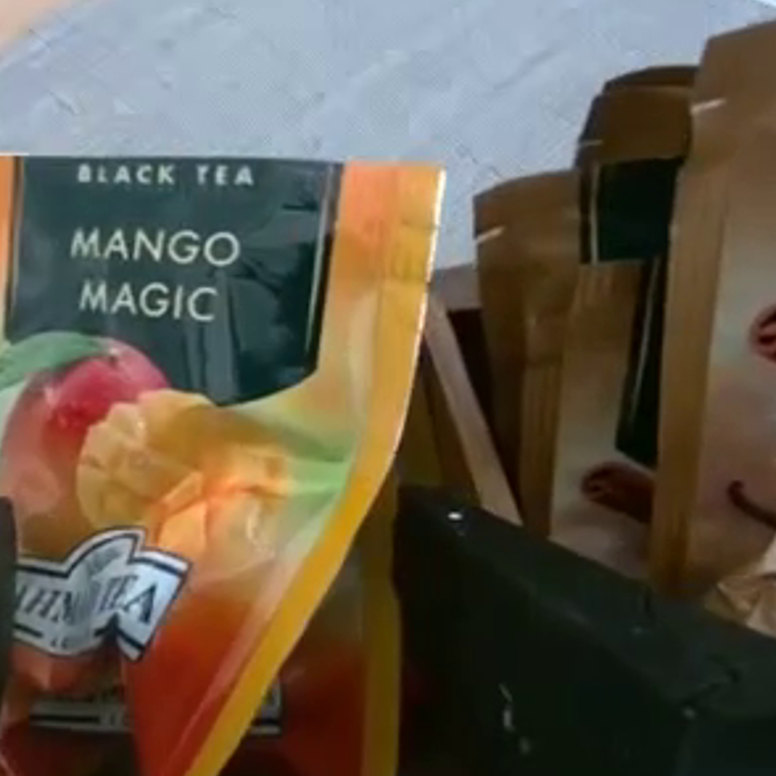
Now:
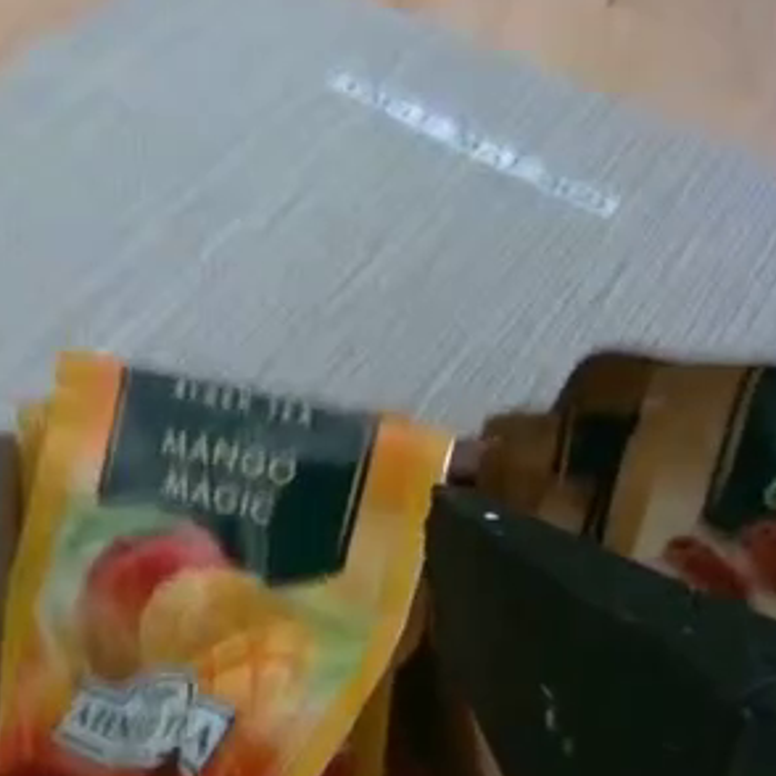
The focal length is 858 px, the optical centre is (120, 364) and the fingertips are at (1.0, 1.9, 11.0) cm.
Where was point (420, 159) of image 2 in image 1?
[709, 10]
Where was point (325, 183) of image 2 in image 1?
[575, 40]
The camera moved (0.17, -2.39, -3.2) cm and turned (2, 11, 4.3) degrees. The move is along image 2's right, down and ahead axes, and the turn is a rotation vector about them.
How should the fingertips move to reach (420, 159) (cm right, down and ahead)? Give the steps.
In image 1: (709, 10)
Lens distortion: small
With the camera's turn undone = (709, 10) rotated by (-2, -11, -4.3) degrees = (464, 45)
Parallax in y = 45 - 159 = -114 px
Pixels from centre = 45 - 364 = -319 px
Depth = (focal length · move down - pixels from centre · move ahead) / parallax = (858 · (-2.39) - (-319) · (-3.2)) / (-114) = (-2050.62 - 1020.8) / (-114) = -3071.42 / (-114) = 26.9 cm
Right of the camera = (x - centre x) · depth / focal length = (420 - 120) · 26.9 / 858 = 9.4 cm
Down from the camera = (y - centre y) · depth / focal length = (159 - 364) · 26.9 / 858 = -6.4 cm
Offset = (right, down, depth) - fingertips = (9.4, -6.4, 26.9) - (1.0, 1.9, 11.0) = (8.4, -8.3, 15.9) cm
Is that point where the fingertips would close? no
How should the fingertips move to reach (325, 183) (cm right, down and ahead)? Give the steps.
In image 1: (575, 40)
Lens distortion: small
With the camera's turn undone = (575, 40) rotated by (-2, -11, -4.3) degrees = (356, 72)
Parallax in y = 72 - 183 = -111 px
Pixels from centre = 72 - 364 = -292 px
Depth = (focal length · move down - pixels from centre · move ahead) / parallax = (858 · (-2.39) - (-292) · (-3.2)) / (-111) = (-2050.62 - 934.4) / (-111) = -2985.02 / (-111) = 26.9 cm
Right of the camera = (x - centre x) · depth / focal length = (325 - 120) · 26.9 / 858 = 6.4 cm
Down from the camera = (y - centre y) · depth / focal length = (183 - 364) · 26.9 / 858 = -5.7 cm
Offset = (right, down, depth) - fingertips = (6.4, -5.7, 26.9) - (1.0, 1.9, 11.0) = (5.4, -7.6, 15.9) cm
Is that point where the fingertips would close? no
